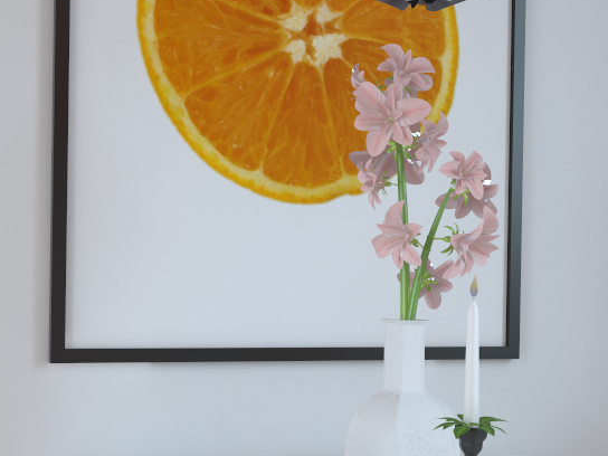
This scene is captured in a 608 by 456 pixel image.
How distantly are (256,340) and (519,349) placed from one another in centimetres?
48

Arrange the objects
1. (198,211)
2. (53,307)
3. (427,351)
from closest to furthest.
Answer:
1. (53,307)
2. (198,211)
3. (427,351)

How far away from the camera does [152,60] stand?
4.88 feet

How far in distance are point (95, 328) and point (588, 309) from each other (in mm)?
887

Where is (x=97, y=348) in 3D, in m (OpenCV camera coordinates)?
(-0.30, 0.18, 1.43)

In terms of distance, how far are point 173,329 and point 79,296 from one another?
0.50 ft

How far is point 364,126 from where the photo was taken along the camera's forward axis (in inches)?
48.1

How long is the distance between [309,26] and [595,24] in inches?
21.9

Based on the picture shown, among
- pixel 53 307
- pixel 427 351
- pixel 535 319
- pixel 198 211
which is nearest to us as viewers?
pixel 53 307

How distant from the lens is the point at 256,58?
1.56 meters

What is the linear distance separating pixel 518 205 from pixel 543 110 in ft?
0.59

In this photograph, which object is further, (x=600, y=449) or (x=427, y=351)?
(x=600, y=449)

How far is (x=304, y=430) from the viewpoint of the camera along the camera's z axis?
157 centimetres

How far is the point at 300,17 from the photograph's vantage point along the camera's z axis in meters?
1.59

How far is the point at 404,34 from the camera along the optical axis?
1.67m

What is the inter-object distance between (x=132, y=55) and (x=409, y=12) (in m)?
0.48

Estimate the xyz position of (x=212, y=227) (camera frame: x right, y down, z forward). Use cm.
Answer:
(-14, 0, 151)

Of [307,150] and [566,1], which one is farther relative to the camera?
[566,1]

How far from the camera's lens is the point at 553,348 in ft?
5.82

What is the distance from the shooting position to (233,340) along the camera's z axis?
1519 mm

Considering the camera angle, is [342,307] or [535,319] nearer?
[342,307]

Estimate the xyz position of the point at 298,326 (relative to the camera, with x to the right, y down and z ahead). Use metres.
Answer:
(-0.01, 0.16, 1.57)

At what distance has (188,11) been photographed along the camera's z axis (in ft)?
4.98
